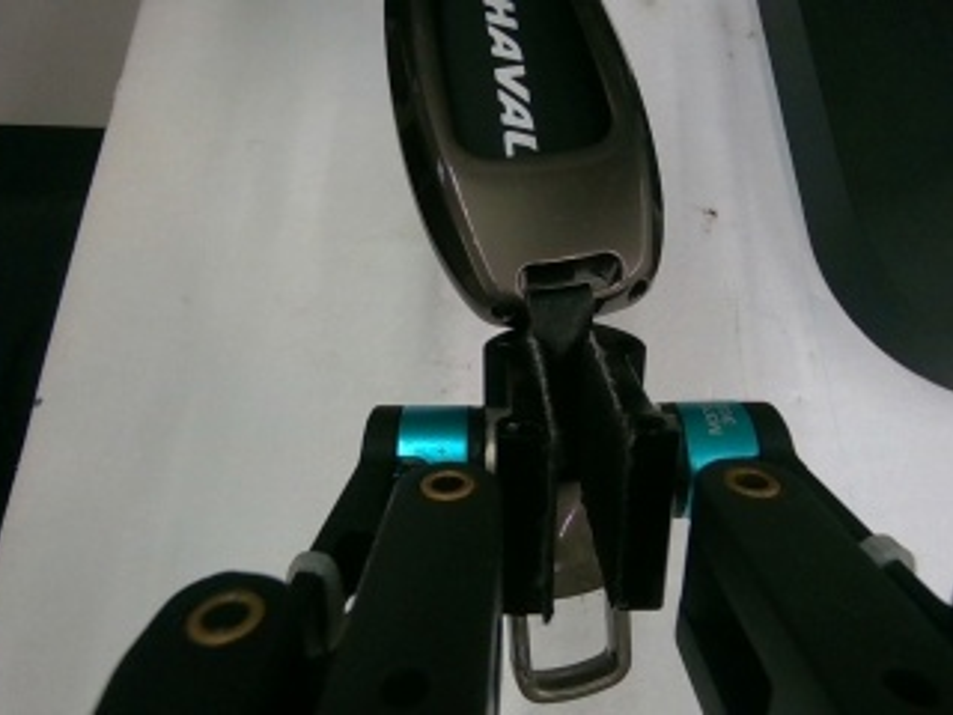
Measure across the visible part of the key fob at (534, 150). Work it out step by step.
True size ≈ 3.4 cm
Opposite edges: (409, 169), (651, 134)
Size in pixels = sqrt((651 - 409)^2 + (169 - 134)^2) = 245 px
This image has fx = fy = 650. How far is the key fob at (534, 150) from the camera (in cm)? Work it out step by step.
Distance from the camera = focal length * true size / size in pixels = 650 * 3.4 / 245 = 9.0 cm
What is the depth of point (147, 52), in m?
0.284
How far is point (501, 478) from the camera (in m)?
0.079
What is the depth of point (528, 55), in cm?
9.6
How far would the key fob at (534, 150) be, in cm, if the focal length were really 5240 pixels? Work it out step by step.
Distance from the camera = focal length * true size / size in pixels = 5240 * 3.4 / 245 = 72.7 cm
